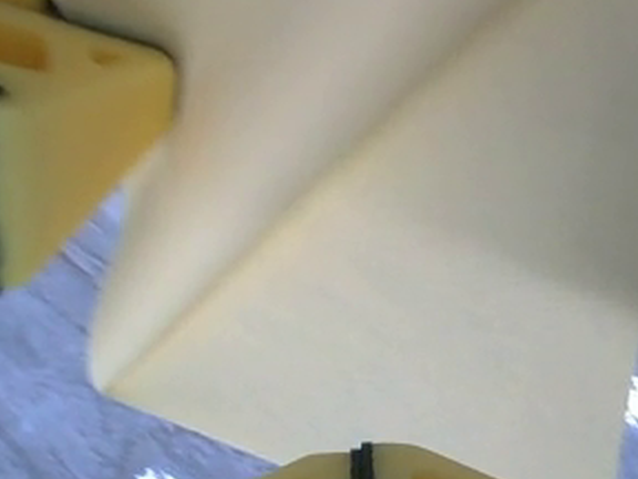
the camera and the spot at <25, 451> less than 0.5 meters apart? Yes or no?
Yes.
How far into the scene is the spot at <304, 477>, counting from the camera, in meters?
0.085 meters.
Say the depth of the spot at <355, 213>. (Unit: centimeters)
13.6 centimeters.
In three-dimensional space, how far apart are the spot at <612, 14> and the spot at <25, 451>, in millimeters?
164 millimeters.
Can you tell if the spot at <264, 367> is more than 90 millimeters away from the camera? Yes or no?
Yes.
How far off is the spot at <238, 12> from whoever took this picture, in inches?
5.3 inches.
